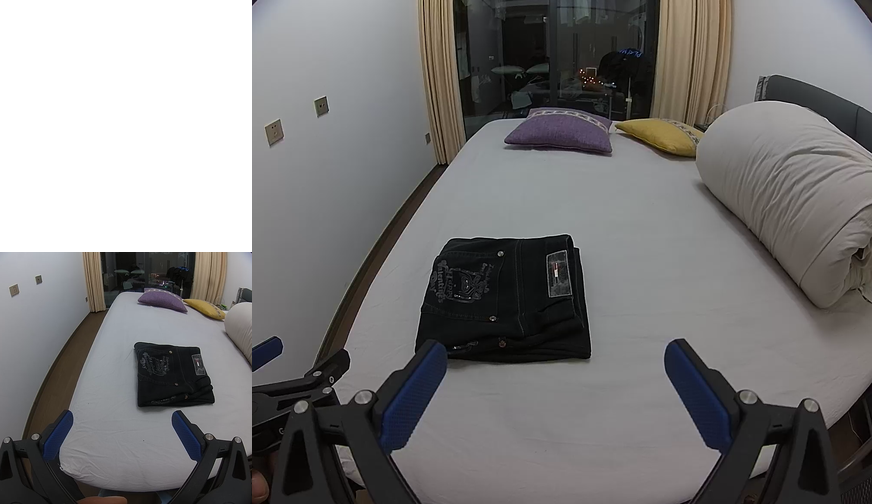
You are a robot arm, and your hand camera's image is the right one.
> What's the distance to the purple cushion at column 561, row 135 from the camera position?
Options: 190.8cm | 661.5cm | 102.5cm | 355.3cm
102.5cm
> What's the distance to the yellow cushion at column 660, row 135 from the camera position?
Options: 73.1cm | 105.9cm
105.9cm
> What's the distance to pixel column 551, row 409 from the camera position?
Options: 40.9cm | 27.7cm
27.7cm
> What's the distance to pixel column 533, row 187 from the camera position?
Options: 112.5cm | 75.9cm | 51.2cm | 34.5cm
75.9cm
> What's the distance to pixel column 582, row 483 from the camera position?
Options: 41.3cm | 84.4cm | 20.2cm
20.2cm
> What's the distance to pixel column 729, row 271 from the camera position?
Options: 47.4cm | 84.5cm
47.4cm
